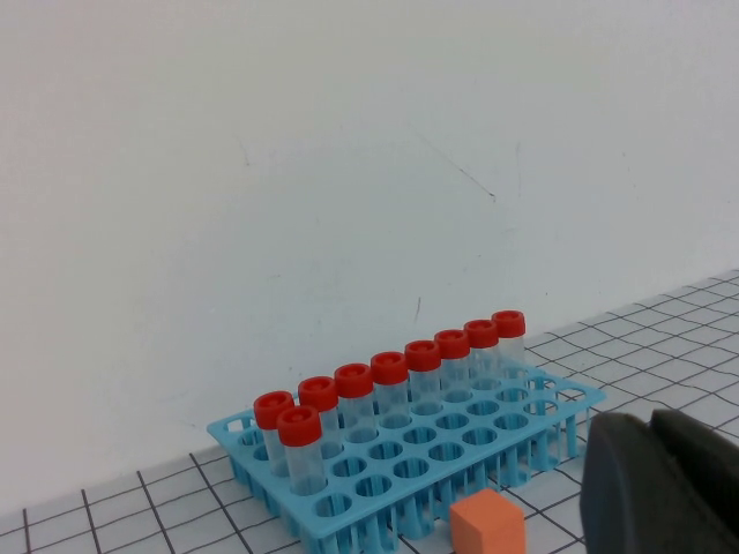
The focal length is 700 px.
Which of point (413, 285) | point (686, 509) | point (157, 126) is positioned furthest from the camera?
point (413, 285)

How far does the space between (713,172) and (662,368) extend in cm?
39.3

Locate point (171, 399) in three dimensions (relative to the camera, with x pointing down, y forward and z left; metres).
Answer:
(0.110, 0.667, 0.190)

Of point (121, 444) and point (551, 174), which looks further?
point (551, 174)

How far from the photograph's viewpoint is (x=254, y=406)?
508 millimetres

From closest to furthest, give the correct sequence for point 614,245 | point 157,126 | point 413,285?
point 157,126
point 413,285
point 614,245

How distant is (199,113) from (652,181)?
24.31 inches

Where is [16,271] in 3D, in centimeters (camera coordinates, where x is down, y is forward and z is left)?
(-0.9, 58.2, 29.2)

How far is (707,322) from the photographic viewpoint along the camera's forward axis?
87.7 cm

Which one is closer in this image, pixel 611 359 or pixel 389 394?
pixel 389 394

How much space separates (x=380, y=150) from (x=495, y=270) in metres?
0.22

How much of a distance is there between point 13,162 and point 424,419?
1.279ft

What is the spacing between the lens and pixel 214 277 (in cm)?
66.6

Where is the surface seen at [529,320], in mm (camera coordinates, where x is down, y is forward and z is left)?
(47, 883, -196)

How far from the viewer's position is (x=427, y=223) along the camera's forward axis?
778 millimetres

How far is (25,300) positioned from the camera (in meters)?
0.59

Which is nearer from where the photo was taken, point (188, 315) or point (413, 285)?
point (188, 315)

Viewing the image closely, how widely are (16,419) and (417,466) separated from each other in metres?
0.35

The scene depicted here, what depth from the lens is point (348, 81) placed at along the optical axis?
0.70 meters

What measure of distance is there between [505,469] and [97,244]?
39.1 centimetres

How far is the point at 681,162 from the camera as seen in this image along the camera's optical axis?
966 millimetres

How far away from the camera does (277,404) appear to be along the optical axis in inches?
20.16

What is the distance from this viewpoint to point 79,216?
0.60 metres
